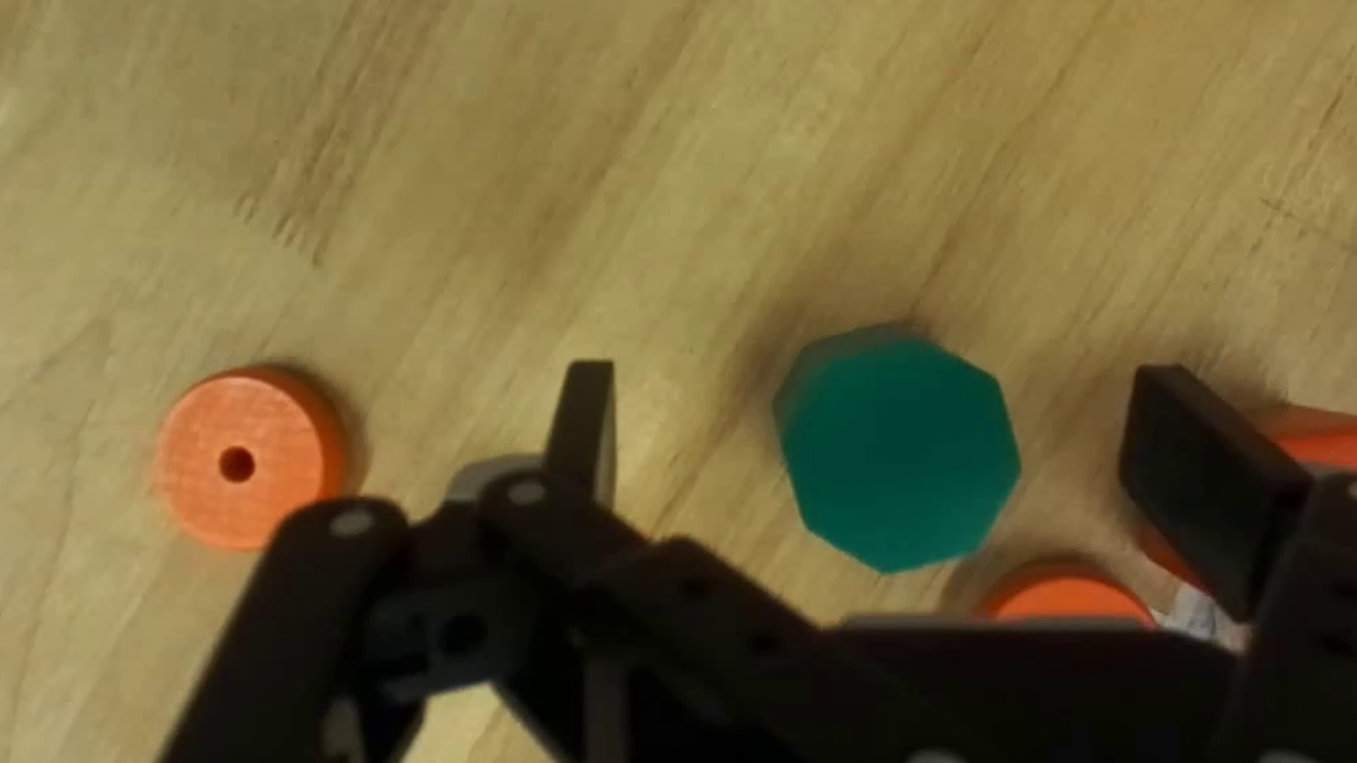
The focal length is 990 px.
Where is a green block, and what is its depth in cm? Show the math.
Pixel: (894, 424)
Opposite edges: (790, 473), (1009, 418)
Span in pixels = sqrt((1009 - 790)**2 + (473 - 418)**2) = 226 px
Physical span ~ 3.6 cm
Depth = focal length * physical span / span in pixels = 990 * 3.6 / 226 = 15.8 cm
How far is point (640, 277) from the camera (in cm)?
20.2
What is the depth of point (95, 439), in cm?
21.0
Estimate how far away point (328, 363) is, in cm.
20.7
